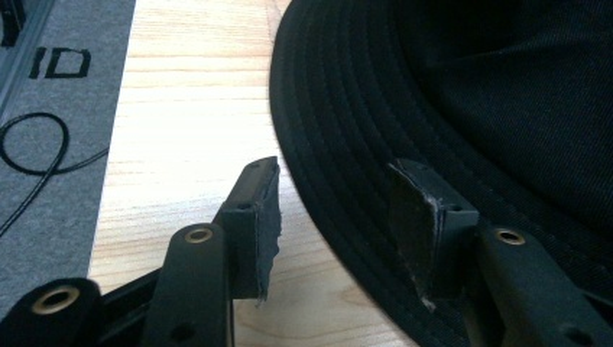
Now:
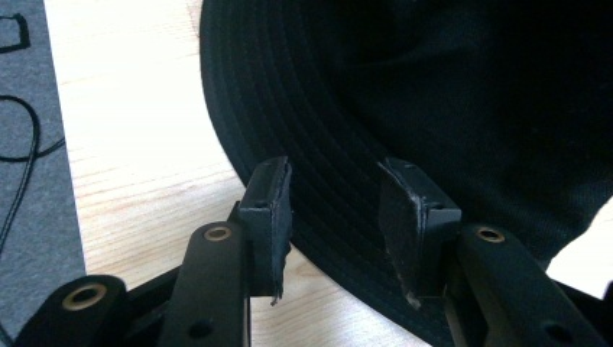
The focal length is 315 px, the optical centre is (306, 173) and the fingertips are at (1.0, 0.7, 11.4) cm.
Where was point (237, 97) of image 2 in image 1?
[305, 96]
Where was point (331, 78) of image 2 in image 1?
[418, 79]
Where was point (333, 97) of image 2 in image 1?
[416, 98]
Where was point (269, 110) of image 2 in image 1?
[340, 109]
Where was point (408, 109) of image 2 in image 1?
[511, 109]
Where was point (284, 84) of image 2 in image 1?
[360, 85]
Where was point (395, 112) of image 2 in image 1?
[494, 112]
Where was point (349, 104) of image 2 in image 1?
[436, 105]
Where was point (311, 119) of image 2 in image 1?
[387, 120]
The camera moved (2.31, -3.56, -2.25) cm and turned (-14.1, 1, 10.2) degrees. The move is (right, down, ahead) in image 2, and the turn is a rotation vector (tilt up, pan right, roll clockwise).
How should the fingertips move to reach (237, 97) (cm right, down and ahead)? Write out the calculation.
Same point in image 1: (305, 96)
Lens distortion: small
Without the rotation = (305, 96) rotated by (14.1, -1, -10.2) degrees = (277, 9)
Disparity in y = 9 - 97 = -88 px
Pixels from centre = 9 - 173 = -164 px
Depth = (focal length * move down - pixels from centre * move ahead) / disparity = (315 * (-3.56) - (-164) * (-2.25)) / (-88) = (-1121.4 - 369) / (-88) = -1490.4 / (-88) = 16.9 cm
Right of the camera = (x - centre x) * depth / focal length = (237 - 306) * 16.9 / 315 = -3.7 cm
Down from the camera = (y - centre y) * depth / focal length = (97 - 173) * 16.9 / 315 = -4.1 cm
Offset = (right, down, depth) - fingertips = (-3.7, -4.1, 16.9) - (1.0, 0.7, 11.4) = (-4.7, -4.8, 5.5) cm
If I closed now, would that point be between the fingertips? no
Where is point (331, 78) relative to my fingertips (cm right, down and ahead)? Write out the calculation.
Same point in image 1: (418, 79)
Lens distortion: small
Without the rotation = (418, 79) rotated by (14.1, -1, -10.2) degrees = (397, -34)
Disparity in y = -34 - 78 = -112 px
Pixels from centre = -34 - 173 = -207 px
Depth = (focal length * move down - pixels from centre * move ahead) / disparity = (315 * (-3.56) - (-207) * (-2.25)) / (-112) = (-1121.4 - 465.75) / (-112) = -1587.15 / (-112) = 14.2 cm
Right of the camera = (x - centre x) * depth / focal length = (331 - 306) * 14.2 / 315 = 1.1 cm
Down from the camera = (y - centre y) * depth / focal length = (78 - 173) * 14.2 / 315 = -4.3 cm
Offset = (right, down, depth) - fingertips = (1.1, -4.3, 14.2) - (1.0, 0.7, 11.4) = (0.1, -5.0, 2.8) cm
If I closed now, would that point be between the fingertips? no
